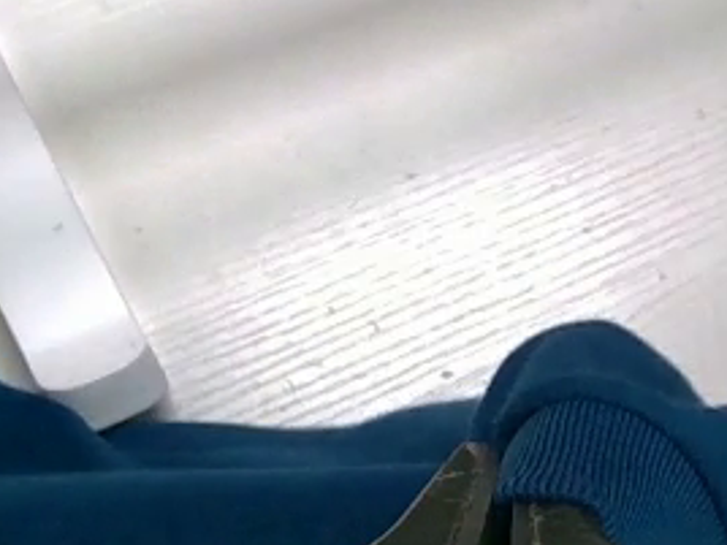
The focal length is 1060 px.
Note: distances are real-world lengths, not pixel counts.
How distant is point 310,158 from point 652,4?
13.0cm

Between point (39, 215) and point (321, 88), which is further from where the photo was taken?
point (321, 88)

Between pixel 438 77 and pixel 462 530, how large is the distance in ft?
0.83

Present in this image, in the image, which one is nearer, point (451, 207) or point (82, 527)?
point (82, 527)

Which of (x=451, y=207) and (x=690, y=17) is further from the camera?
(x=690, y=17)

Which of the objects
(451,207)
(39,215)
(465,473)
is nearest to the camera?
(465,473)

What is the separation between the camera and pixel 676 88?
347 mm

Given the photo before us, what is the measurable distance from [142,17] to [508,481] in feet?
0.85

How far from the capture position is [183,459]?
0.924ft

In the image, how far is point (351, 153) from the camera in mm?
333

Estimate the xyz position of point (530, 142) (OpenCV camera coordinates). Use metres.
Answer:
(0.054, -0.041, 0.338)

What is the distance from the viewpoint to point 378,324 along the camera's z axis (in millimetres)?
314

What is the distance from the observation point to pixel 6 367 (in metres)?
0.31

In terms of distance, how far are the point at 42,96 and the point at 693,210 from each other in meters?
0.20

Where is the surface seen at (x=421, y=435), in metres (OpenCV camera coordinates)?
(0.016, 0.043, 0.281)

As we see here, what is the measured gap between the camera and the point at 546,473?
0.12m

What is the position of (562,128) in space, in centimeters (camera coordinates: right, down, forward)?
(6.4, -4.6, 34.0)

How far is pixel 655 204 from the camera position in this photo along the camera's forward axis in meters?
0.33

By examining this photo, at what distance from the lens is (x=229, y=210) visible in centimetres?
32.5

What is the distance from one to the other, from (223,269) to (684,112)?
15.7 cm

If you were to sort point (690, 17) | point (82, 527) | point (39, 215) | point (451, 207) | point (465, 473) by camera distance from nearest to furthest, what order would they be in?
point (465, 473) → point (82, 527) → point (39, 215) → point (451, 207) → point (690, 17)

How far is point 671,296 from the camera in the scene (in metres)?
0.32

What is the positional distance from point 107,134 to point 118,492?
12.2cm
